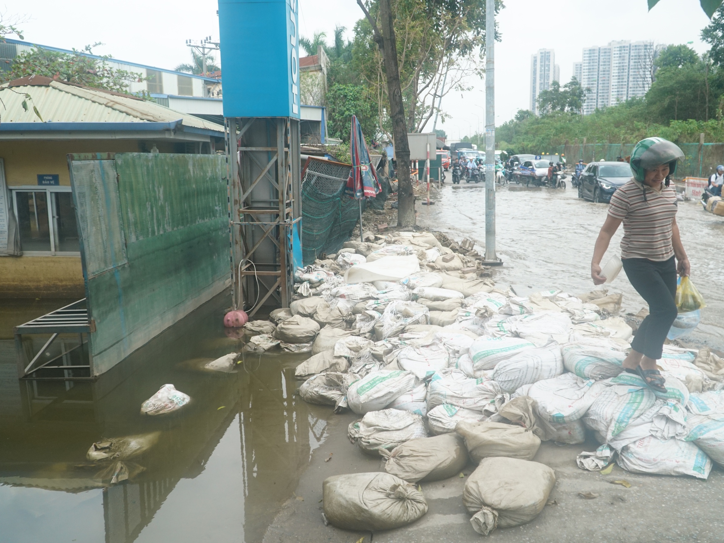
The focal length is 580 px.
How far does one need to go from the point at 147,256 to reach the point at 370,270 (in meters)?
2.70

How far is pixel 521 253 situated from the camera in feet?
37.6

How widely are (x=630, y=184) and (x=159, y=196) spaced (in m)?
5.46

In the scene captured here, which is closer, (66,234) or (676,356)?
(676,356)

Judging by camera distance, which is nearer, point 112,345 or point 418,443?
point 418,443

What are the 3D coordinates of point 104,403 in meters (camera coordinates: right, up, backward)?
(-2.27, -1.16, -5.16)

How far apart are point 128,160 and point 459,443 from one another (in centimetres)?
485

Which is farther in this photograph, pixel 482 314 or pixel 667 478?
pixel 482 314

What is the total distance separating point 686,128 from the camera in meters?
30.0

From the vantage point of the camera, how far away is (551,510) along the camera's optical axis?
302cm

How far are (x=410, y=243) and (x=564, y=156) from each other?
38.7m

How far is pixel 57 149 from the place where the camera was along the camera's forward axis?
28.5ft

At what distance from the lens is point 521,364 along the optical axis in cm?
406

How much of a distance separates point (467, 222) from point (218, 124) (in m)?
7.53

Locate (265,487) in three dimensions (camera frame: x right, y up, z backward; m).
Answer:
(-0.62, -1.39, -3.77)

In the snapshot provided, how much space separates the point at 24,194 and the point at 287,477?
7244mm

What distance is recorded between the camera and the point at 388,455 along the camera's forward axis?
12.3ft

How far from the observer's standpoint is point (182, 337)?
705 cm

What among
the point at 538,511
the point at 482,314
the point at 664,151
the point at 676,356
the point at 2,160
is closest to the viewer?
the point at 538,511

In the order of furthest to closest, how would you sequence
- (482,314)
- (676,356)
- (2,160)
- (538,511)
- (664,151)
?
(2,160) → (482,314) → (676,356) → (664,151) → (538,511)

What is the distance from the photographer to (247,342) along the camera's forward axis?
671cm

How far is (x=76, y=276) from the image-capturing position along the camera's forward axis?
29.1 ft

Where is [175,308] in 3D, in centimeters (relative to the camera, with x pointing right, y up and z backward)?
(-239, -47, -753)
